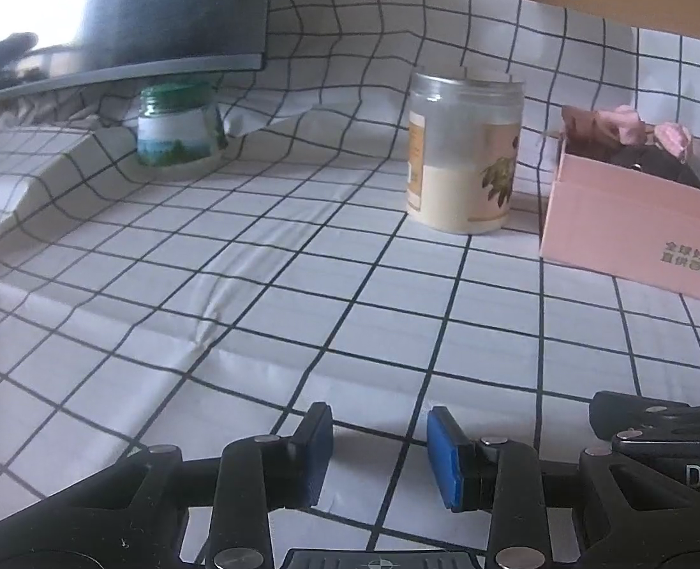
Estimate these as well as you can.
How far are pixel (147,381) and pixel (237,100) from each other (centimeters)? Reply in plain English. About 39.1 cm.
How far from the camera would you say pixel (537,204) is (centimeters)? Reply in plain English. Approximately 35.7 cm.
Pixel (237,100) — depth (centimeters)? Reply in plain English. About 49.4 cm from the camera.
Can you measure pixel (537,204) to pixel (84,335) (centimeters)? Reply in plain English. ~33.0 cm
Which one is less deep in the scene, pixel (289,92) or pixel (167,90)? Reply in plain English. Going with pixel (167,90).
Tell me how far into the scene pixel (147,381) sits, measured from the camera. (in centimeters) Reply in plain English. 19.1 cm.
